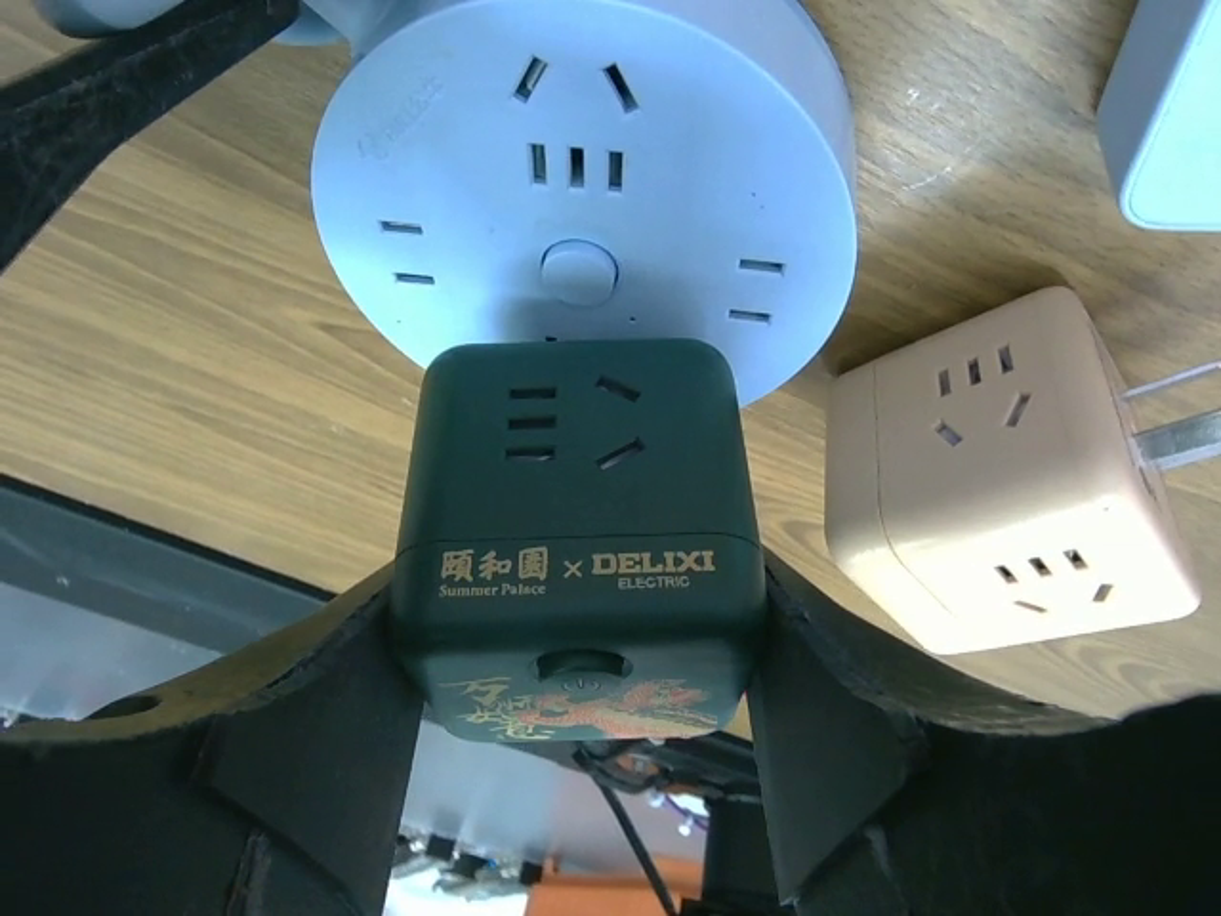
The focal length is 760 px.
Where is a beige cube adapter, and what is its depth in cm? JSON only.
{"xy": [1002, 468], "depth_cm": 14.1}
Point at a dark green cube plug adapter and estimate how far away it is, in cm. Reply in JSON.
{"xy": [573, 516], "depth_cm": 11.3}
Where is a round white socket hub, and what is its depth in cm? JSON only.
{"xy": [573, 172], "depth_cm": 12.6}
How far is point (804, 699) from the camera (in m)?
0.10
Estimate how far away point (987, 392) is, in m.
0.15
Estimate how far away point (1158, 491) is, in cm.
14.8
